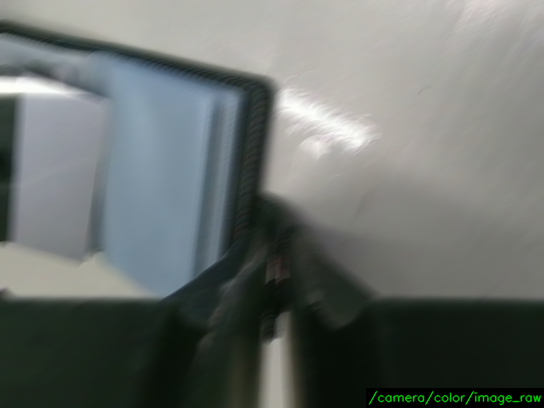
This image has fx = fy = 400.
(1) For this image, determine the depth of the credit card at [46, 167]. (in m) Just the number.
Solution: 0.178
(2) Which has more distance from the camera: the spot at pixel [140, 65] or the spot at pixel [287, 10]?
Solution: spot at pixel [140, 65]
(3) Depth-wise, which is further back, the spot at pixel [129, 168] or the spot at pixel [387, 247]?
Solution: spot at pixel [129, 168]
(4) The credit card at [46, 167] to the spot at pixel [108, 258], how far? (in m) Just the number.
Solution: 0.050
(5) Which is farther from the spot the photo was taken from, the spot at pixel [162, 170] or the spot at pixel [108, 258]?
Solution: spot at pixel [108, 258]
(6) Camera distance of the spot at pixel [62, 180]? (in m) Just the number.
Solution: 0.180
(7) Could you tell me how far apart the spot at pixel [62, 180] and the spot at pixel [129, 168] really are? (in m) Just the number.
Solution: 0.038
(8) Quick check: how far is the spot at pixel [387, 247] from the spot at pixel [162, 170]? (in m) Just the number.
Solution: 0.089
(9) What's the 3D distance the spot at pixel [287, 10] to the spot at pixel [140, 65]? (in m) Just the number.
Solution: 0.060
